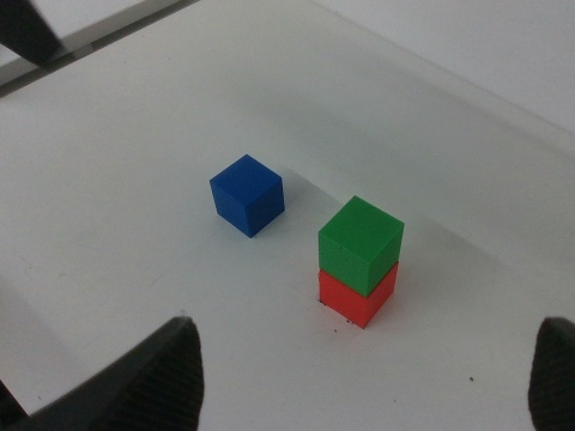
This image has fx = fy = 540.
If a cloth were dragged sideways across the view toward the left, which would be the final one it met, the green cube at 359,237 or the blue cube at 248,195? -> the blue cube
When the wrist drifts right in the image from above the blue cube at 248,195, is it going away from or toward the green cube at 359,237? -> toward
